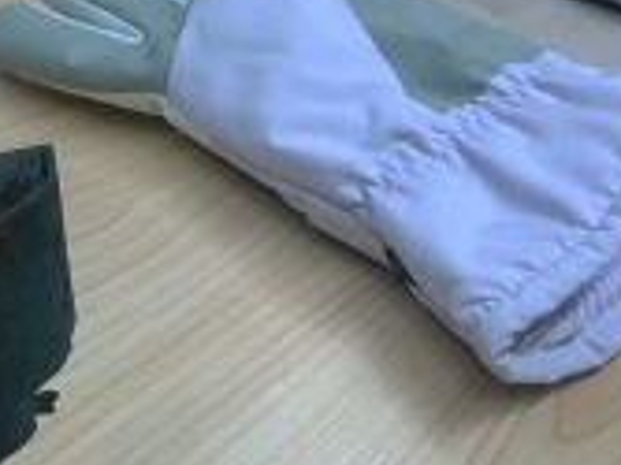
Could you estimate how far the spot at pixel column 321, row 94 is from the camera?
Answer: 21.7 cm
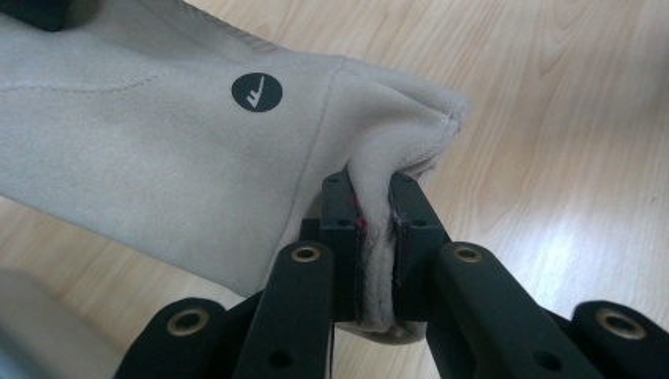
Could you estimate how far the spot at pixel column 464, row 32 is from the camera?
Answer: 26.5 cm
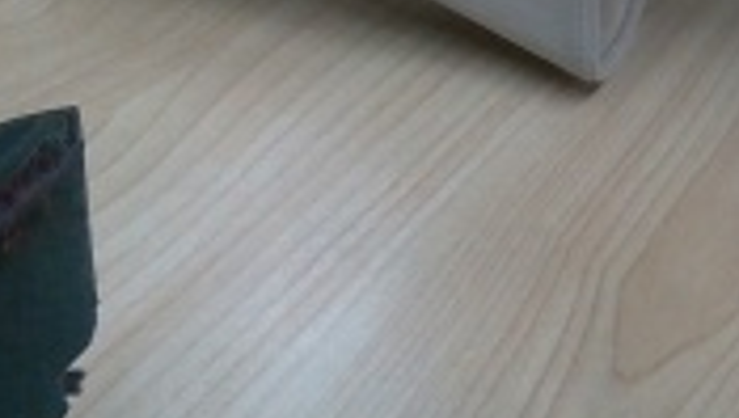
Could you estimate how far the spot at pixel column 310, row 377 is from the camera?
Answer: 17.2 cm
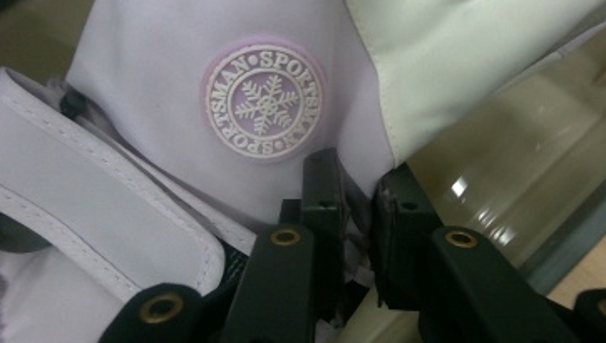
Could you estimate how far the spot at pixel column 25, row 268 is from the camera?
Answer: 9.3 cm
